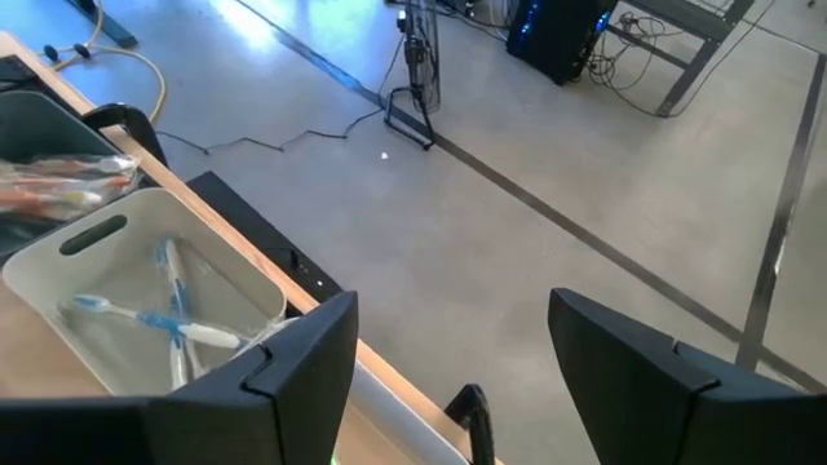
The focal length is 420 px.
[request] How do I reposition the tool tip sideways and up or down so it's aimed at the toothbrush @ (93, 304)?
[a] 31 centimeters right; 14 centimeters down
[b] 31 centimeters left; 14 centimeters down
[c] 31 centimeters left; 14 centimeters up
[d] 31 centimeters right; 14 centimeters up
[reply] b
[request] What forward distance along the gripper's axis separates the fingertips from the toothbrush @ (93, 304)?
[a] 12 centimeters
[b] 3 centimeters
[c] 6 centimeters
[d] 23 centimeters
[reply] d
